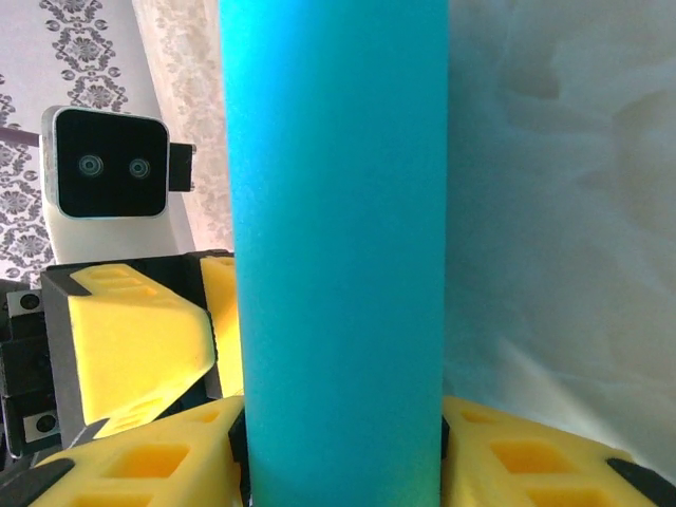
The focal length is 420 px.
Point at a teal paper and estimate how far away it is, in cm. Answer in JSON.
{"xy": [336, 83], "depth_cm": 5.7}
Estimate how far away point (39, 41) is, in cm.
52.3
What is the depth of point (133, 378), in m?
0.108
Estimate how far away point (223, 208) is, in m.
0.372
